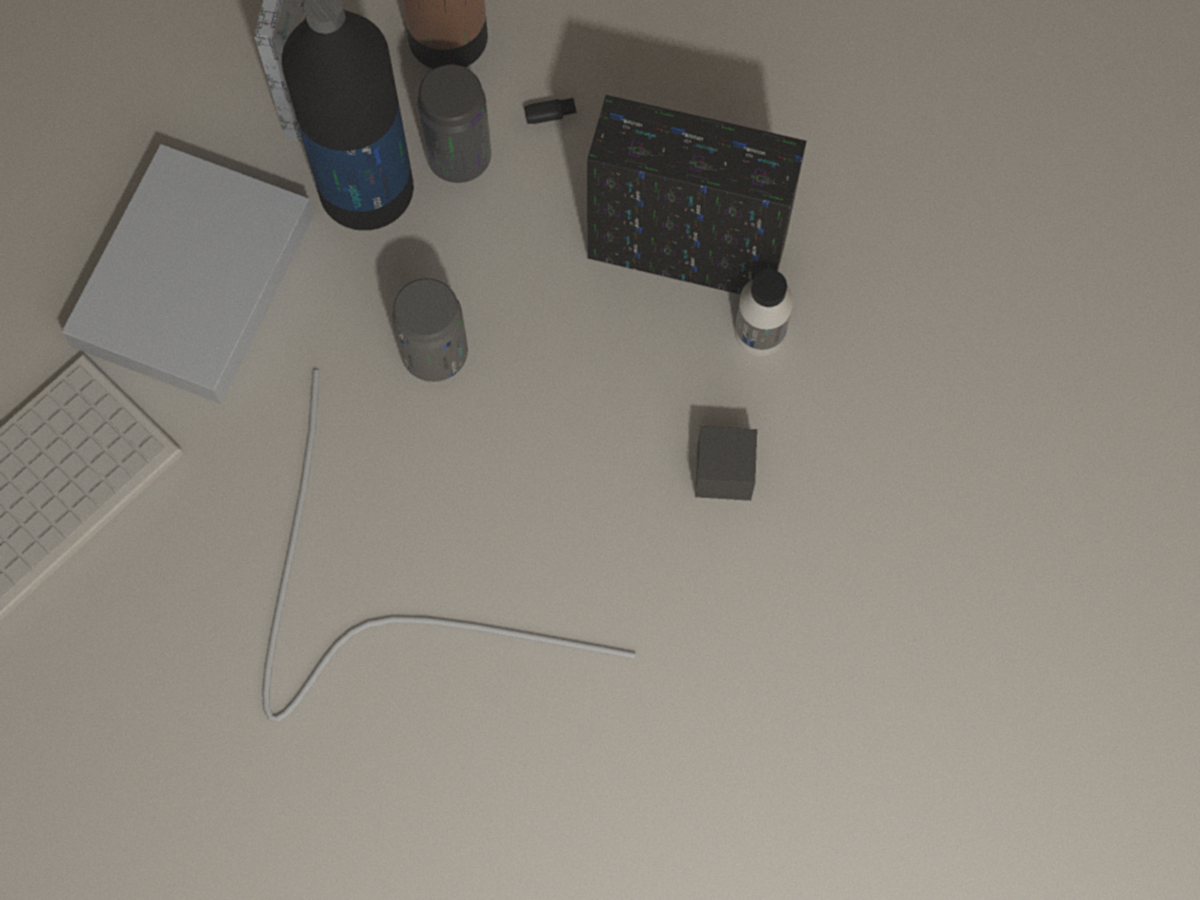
**depth from camera for the plug at column 549, row 110**
186 centimetres

**Between the cube at column 726, row 463 and the plug at column 549, row 110, what's the distance?**
39 centimetres

**How far from the camera would you say the cube at column 726, row 463 is?**
171 centimetres

